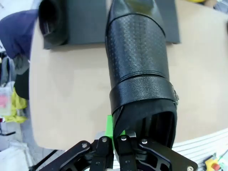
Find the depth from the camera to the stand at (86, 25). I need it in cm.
34.7 cm

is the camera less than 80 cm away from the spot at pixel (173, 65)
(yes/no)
yes

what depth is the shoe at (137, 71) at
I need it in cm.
10.7 cm

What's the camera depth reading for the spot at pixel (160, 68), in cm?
11.2 cm

